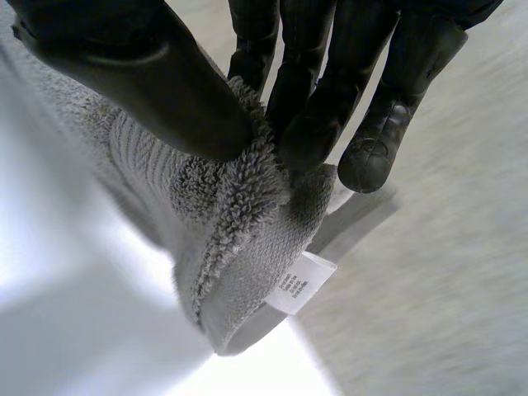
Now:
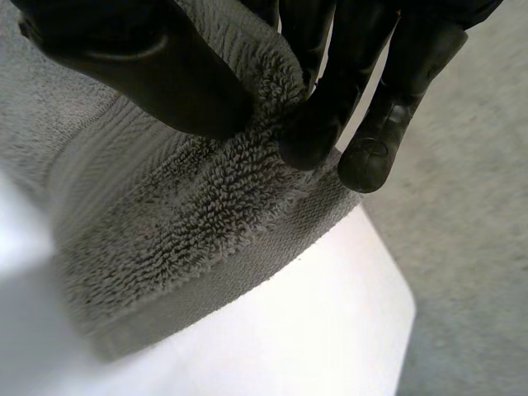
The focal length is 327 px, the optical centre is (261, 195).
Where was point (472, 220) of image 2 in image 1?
[398, 317]
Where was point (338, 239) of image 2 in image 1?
[259, 359]
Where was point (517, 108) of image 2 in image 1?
[426, 202]
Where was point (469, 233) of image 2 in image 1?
[396, 331]
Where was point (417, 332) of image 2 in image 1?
out of view
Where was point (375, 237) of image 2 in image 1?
[301, 340]
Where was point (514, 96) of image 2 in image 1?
[421, 191]
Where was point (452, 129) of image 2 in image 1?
[369, 221]
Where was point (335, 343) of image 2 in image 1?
out of view
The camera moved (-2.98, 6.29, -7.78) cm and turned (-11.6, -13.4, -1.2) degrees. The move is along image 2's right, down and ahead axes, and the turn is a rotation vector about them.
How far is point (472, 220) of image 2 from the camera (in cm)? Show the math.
Same point in image 1: (398, 317)
Lens distortion: small
Corrected for the turn = (398, 317) rotated by (11.6, 13.4, 1.2) degrees = (486, 261)
Parallax in y = 261 - 220 = 41 px
Pixels from centre = 261 - 195 = 66 px
Depth = (focal length * move down - pixels from centre * move ahead) / parallax = (327 * 6.29 - 66 * (-7.78)) / 41 = (2056.83 - (-513.48)) / 41 = 2570.31 / 41 = 62.7 cm
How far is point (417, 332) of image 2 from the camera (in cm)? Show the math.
Same point in image 1: out of view, so can't triangulate
Depth ~ 73.2 cm
